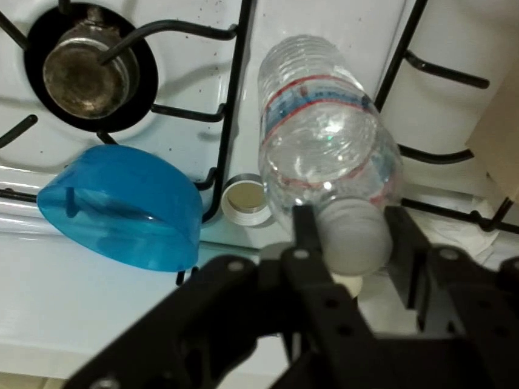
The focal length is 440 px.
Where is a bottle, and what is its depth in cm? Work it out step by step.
Location: (331, 163)
Endpoints: (259, 155), (399, 155)
Size in the image = 399 − 259 = 140 px
Physical size ≈ 6.1 cm
Depth = focal length × physical size / size in the image = 440 × 6.1 / 140 = 19.2 cm
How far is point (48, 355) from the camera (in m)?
0.325
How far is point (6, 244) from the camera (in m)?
0.375
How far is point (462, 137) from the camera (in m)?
0.341
